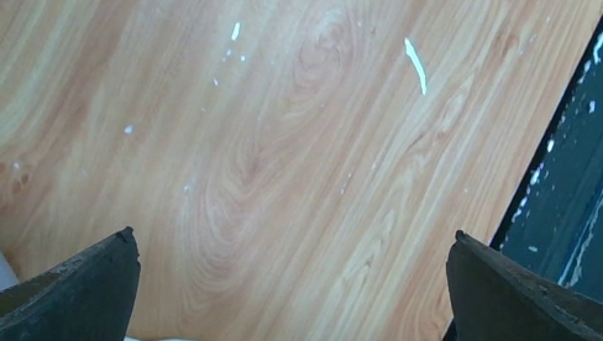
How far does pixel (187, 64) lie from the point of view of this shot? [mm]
roughly 257mm
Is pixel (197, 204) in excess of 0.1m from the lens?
yes
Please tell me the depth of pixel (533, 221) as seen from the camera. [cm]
roughly 36.3cm
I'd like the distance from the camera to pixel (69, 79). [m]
roughly 0.239m
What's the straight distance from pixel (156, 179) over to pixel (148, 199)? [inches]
roughly 0.4in
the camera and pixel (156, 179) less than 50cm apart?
yes
